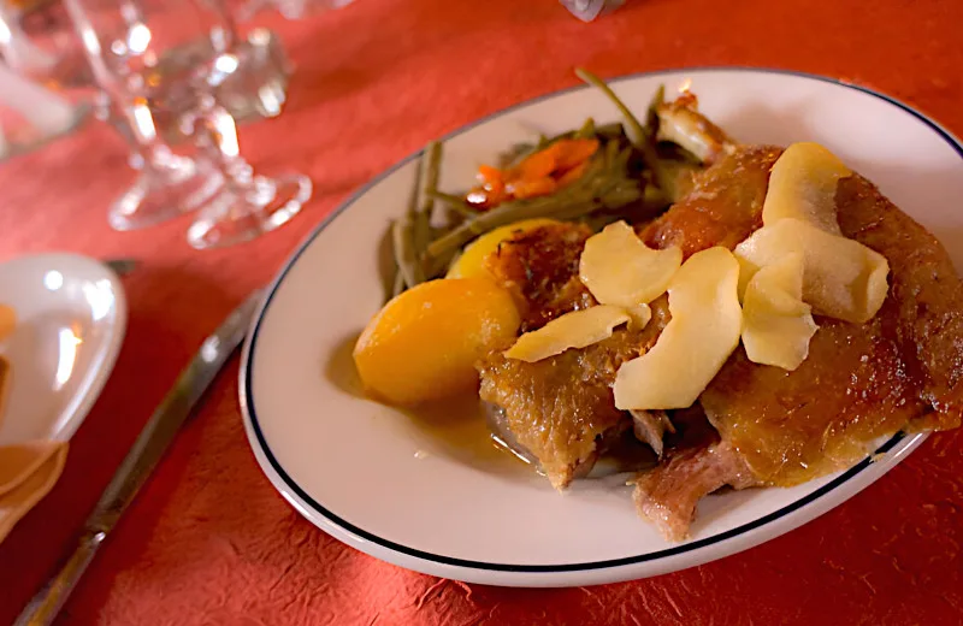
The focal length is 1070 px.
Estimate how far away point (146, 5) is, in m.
0.59
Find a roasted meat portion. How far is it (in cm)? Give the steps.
Position in the image: (565, 401)
Edges: (514, 437), (663, 317)
Size in pixels = sqrt((663 - 514)^2 + (437 - 317)^2) = 191 px
Real size ≈ 6.6 cm
Depth = focal length * real size / size in pixels = 1070 * 6.6 / 191 = 37.0 cm
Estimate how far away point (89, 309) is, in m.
0.49
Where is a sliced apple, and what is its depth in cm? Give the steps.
Position in the image: (687, 337)
Edges: (645, 409), (733, 257)
Size in pixels = sqrt((733 - 645)^2 + (409 - 257)^2) = 176 px
Real size ≈ 5.7 cm
Depth = focal length * real size / size in pixels = 1070 * 5.7 / 176 = 34.7 cm
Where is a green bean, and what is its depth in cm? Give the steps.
Position in the image: (543, 205)
Edges: (427, 251), (622, 173)
Size in pixels = sqrt((622 - 427)^2 + (251 - 173)^2) = 210 px
Real size ≈ 9.6 cm
Depth = focal length * real size / size in pixels = 1070 * 9.6 / 210 = 48.9 cm
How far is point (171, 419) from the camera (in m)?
0.45
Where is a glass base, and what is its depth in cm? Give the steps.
Position in the image: (249, 210)
Edges: (188, 238), (311, 183)
Size in pixels = sqrt((311 - 188)^2 + (238 - 183)^2) = 135 px
Real size ≈ 7.4 cm
Depth = focal length * real size / size in pixels = 1070 * 7.4 / 135 = 58.7 cm
